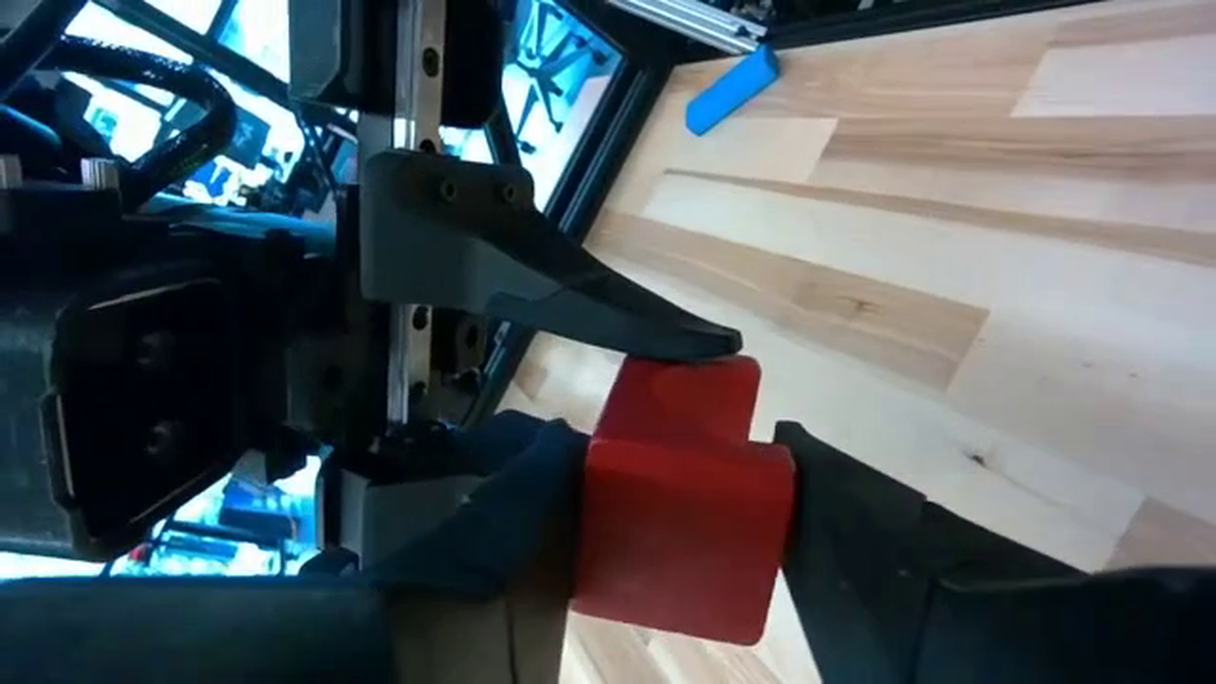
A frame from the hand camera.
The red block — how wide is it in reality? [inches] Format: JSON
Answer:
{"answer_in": 1.1}
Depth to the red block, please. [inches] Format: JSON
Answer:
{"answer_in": 3.4}
